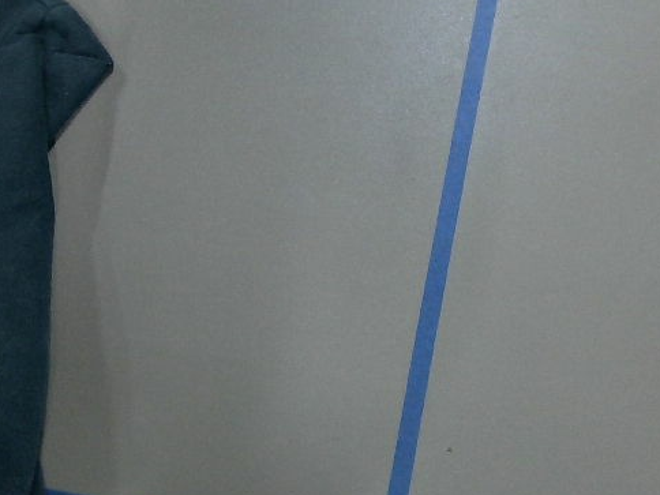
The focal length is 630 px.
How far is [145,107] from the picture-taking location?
316mm

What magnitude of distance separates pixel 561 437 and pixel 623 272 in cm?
8.7

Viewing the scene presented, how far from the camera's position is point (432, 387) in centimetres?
31.0

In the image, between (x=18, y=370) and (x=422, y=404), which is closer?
(x=18, y=370)

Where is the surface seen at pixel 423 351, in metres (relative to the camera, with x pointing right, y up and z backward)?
(0.046, -0.051, -0.311)

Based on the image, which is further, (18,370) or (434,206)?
(434,206)

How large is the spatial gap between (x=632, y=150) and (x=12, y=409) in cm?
32.2

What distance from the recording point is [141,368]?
30.6 centimetres

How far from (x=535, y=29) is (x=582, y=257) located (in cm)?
12.0

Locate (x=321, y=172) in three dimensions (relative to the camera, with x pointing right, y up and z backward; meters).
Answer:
(-0.004, 0.038, -0.315)

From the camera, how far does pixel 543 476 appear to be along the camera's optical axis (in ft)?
1.013

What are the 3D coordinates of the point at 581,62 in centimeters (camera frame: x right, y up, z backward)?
(13.0, 9.6, -32.5)

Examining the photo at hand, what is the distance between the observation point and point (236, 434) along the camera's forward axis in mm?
305

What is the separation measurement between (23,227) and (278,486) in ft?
0.564

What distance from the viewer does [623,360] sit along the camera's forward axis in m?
0.314

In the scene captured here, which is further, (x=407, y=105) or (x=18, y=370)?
(x=407, y=105)

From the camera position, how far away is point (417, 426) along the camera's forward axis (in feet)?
1.011

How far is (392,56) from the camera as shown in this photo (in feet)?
1.053

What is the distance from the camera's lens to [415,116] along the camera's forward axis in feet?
1.047

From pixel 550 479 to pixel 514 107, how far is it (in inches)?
7.25

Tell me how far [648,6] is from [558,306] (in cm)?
16.5
